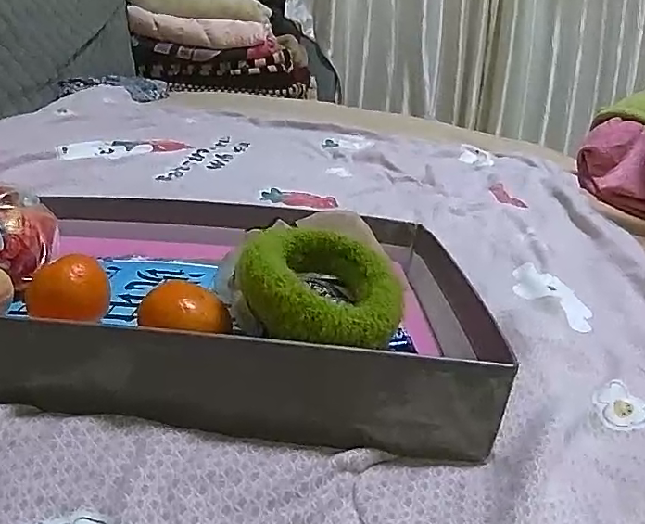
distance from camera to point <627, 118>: 0.953 meters
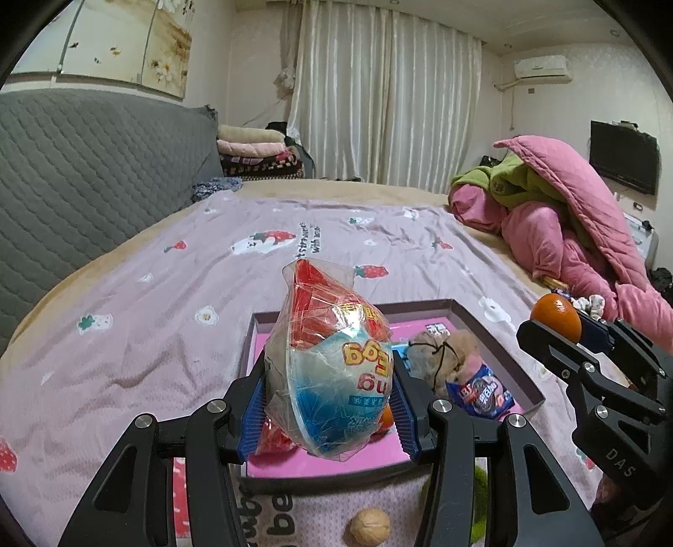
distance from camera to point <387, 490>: 0.161 meters
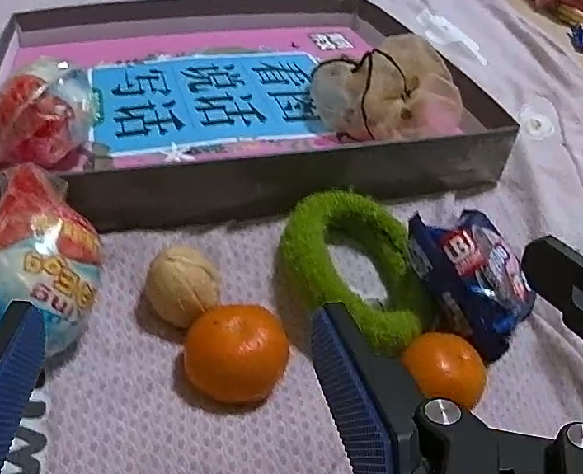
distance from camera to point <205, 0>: 0.380 meters
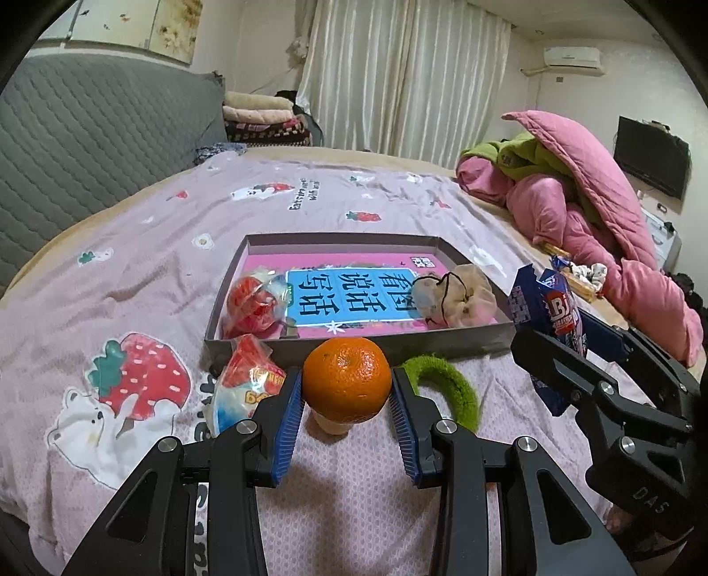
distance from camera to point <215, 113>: 1.227 meters
